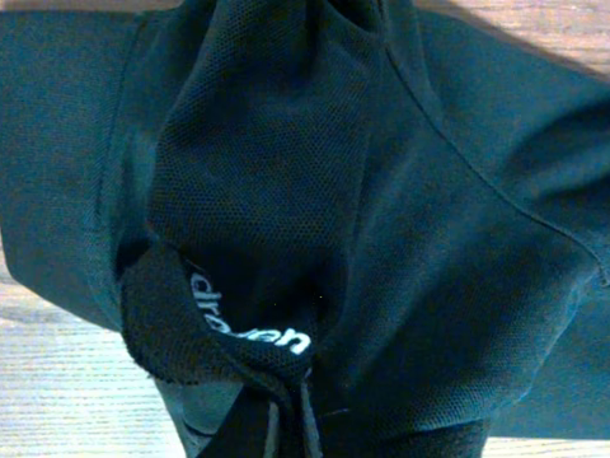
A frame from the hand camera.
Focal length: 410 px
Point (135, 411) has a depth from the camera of 8.5 in.
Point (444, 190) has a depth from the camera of 7.9 in.
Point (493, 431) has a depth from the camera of 9.2 in.
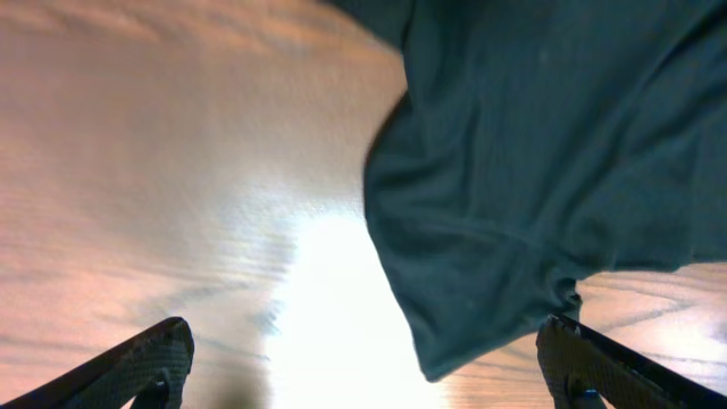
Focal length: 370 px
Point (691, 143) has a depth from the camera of 11.8 in.
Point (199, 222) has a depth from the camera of 11.2 in.
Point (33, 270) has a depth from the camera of 11.2 in.
